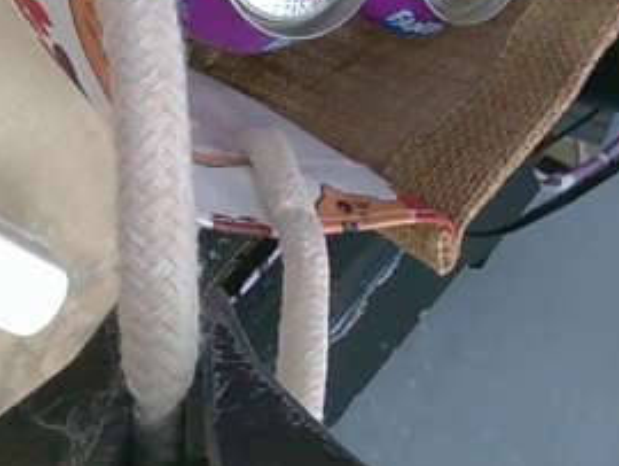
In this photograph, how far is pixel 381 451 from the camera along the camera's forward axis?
513mm

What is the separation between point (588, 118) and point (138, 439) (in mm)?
448

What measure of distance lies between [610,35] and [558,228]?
331 millimetres

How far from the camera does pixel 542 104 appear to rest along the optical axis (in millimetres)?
234

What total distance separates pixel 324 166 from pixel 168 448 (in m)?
0.142

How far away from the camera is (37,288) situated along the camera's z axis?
282mm

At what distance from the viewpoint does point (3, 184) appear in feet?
0.994

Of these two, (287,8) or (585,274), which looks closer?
(287,8)

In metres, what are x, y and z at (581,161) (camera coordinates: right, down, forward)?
(0.154, -0.042, 0.525)

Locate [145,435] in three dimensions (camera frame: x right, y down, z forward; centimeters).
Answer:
(-1.7, 2.1, 9.5)

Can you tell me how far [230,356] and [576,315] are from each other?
1.764ft

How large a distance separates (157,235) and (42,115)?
22.3cm

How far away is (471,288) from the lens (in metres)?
0.515

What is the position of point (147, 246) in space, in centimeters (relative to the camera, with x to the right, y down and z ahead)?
(-1.8, 0.1, 9.8)

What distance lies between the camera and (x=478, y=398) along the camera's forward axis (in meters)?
0.563

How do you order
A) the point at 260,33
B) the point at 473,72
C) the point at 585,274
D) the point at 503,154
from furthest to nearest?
the point at 585,274, the point at 473,72, the point at 503,154, the point at 260,33

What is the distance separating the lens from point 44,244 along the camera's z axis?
1.061 ft

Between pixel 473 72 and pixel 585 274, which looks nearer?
pixel 473 72

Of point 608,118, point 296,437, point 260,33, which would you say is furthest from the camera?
point 608,118

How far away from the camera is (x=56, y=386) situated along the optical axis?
3.86 inches

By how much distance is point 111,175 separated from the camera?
332 millimetres

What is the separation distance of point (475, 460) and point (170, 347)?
52.1 cm

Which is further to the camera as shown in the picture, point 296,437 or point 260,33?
point 260,33
